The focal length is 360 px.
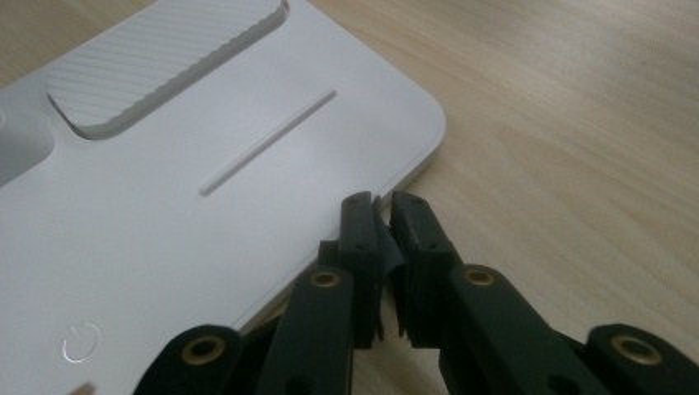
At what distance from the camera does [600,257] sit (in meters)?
0.11

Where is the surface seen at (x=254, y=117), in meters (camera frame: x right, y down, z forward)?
(-0.033, -0.028, 0.127)

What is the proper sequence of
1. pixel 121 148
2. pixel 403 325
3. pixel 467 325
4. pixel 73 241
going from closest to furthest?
1. pixel 467 325
2. pixel 403 325
3. pixel 73 241
4. pixel 121 148

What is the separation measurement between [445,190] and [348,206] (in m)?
0.05

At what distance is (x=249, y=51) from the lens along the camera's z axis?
14.9 cm

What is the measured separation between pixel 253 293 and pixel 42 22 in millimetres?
179

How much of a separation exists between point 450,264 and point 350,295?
0.075 ft

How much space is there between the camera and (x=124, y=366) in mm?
88

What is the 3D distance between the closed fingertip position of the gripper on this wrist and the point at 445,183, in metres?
0.03

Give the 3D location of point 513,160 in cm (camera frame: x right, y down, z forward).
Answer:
(6.0, -1.3, 13.0)

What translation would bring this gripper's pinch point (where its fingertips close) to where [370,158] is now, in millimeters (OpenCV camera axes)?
(-2, -19, 1)

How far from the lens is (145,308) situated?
93 millimetres

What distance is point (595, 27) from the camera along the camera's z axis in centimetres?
15.6

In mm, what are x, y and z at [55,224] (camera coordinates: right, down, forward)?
(-87, 8, 105)

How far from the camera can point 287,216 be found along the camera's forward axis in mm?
104

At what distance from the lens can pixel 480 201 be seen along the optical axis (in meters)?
0.12

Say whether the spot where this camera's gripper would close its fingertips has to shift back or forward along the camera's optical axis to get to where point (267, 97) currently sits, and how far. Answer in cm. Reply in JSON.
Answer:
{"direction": "forward", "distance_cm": 2.0}

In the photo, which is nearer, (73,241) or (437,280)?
(437,280)

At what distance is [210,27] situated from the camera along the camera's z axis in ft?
0.50

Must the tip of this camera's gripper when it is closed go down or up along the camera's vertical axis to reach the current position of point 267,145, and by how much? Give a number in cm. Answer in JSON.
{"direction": "up", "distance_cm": 2.4}

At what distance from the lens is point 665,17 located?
15.7 cm

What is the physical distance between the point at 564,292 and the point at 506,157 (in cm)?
4.9

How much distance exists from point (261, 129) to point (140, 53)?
2.59 inches

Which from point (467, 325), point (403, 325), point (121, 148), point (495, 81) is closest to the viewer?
point (467, 325)

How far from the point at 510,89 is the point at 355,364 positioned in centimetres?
11.8

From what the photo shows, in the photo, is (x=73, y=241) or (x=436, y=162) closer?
(x=73, y=241)

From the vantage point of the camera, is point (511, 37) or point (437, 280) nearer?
point (437, 280)
